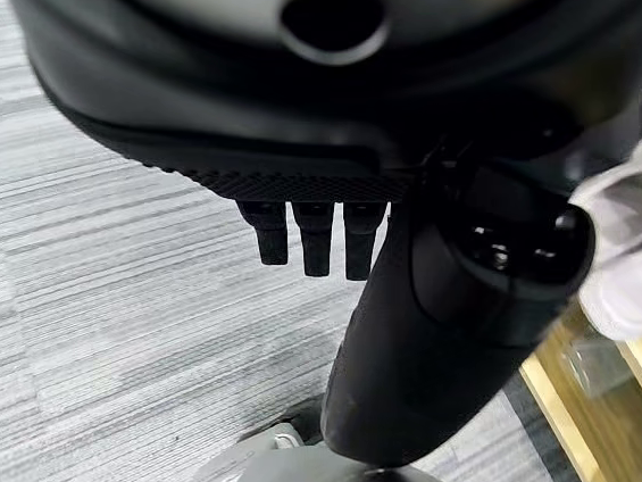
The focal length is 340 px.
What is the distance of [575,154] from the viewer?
0.171 ft

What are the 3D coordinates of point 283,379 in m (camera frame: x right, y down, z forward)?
(-0.060, 0.223, 0.548)

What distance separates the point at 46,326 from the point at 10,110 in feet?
1.33

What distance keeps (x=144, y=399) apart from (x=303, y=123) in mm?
598

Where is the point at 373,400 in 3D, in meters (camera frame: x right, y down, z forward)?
(0.011, 0.033, 0.068)

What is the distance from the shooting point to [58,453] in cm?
49.2

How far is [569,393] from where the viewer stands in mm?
494

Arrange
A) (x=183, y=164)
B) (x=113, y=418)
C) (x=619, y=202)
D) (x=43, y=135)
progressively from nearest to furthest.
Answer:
(x=183, y=164) < (x=619, y=202) < (x=113, y=418) < (x=43, y=135)

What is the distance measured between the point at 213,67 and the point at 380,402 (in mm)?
64

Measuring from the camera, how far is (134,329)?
1.831 ft

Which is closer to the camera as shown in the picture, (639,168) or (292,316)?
(639,168)

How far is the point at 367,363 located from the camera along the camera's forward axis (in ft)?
0.22

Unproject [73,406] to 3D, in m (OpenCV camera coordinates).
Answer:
(-0.358, 0.241, 0.514)

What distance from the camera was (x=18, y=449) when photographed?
0.49 metres

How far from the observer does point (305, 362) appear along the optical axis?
0.56 metres

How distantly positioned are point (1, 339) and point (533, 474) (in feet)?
2.79

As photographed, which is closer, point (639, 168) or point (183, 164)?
point (183, 164)

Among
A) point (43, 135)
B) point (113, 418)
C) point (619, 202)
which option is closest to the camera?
point (619, 202)

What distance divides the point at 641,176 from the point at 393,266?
46.0 centimetres

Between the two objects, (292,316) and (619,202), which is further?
(292,316)

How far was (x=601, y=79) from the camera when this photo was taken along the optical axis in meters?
0.04

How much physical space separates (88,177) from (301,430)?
0.56 meters

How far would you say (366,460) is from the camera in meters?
0.08
